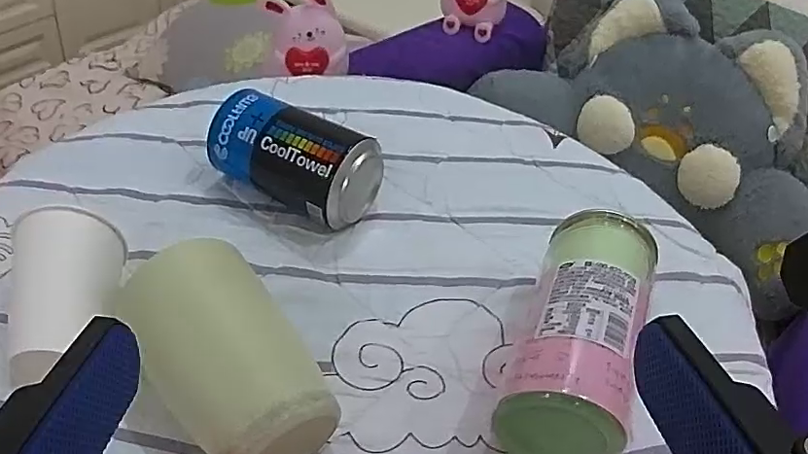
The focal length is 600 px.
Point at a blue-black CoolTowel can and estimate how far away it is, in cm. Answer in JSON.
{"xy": [297, 157], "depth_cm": 37.7}
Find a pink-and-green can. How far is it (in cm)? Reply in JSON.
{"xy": [577, 341], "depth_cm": 24.9}
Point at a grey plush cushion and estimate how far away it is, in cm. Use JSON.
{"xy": [679, 132], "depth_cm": 80.2}
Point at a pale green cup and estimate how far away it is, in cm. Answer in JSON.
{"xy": [227, 356], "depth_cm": 24.0}
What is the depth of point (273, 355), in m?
0.24
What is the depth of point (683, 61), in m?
0.81
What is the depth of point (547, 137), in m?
0.50
